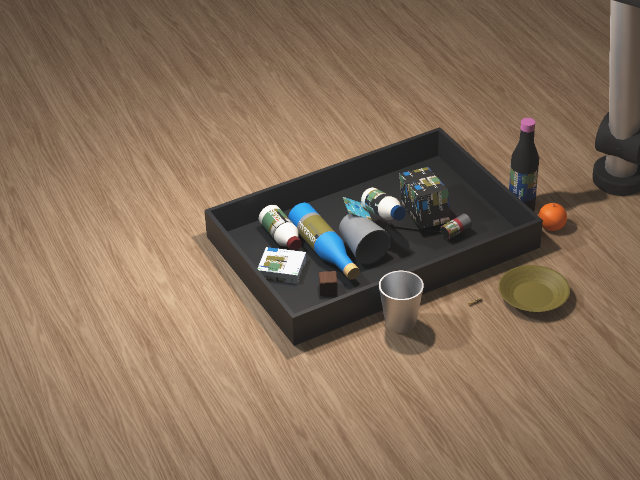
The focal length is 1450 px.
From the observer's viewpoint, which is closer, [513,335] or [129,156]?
[513,335]

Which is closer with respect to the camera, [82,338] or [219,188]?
[82,338]

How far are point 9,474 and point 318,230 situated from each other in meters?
0.84

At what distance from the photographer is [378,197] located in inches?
121.18

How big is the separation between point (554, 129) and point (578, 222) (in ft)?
1.16

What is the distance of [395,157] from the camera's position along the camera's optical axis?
3.31 metres

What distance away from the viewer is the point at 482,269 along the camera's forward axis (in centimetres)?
305.6

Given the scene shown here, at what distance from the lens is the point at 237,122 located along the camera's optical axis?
3.50 m

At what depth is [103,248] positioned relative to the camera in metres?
3.15

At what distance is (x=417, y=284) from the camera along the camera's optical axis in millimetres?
2902

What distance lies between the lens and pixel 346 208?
3229 mm

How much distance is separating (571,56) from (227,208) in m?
1.08

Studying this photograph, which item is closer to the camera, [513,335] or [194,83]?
[513,335]

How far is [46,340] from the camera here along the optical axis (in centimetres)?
292.5

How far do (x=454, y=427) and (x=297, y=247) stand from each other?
59.1 cm

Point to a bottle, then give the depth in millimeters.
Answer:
[525, 165], 3110 millimeters

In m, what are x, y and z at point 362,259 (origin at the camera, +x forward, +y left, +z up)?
(3.076, -0.090, -0.041)

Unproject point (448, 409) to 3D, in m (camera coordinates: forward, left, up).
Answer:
(2.749, -0.243, -0.321)
